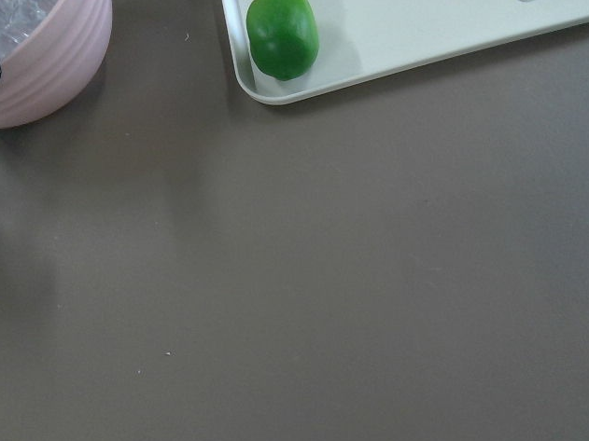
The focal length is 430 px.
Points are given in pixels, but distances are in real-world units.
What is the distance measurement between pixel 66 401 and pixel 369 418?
0.20 m

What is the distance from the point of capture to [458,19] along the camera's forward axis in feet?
1.06

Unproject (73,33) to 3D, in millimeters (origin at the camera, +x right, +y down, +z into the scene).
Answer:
(-142, -121, 280)

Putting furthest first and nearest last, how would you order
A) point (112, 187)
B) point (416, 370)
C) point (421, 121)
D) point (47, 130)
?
point (47, 130) > point (112, 187) > point (421, 121) > point (416, 370)

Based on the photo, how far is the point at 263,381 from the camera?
0.27m

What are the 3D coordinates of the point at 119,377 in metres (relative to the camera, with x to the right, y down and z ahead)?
(-0.115, 0.103, 0.284)

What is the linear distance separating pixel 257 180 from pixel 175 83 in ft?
0.37

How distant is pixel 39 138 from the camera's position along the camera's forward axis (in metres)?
0.36

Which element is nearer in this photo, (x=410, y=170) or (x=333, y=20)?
(x=410, y=170)

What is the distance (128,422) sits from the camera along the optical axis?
0.27 meters

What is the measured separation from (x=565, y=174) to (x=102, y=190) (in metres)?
0.32

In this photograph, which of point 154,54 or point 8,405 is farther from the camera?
point 154,54

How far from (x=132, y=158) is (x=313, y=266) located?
0.17 metres

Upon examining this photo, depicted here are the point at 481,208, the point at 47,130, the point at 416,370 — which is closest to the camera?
the point at 416,370

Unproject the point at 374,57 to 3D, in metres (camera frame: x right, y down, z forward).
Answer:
(0.060, -0.122, 0.325)

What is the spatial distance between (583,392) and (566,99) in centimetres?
18.8

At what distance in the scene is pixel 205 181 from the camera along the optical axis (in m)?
0.32

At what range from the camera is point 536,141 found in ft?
0.94

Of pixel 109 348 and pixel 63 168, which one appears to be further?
pixel 63 168

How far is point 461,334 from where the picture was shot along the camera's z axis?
258 millimetres

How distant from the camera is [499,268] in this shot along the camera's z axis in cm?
26.6

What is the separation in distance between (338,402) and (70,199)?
24.6 cm

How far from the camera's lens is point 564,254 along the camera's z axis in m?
0.26
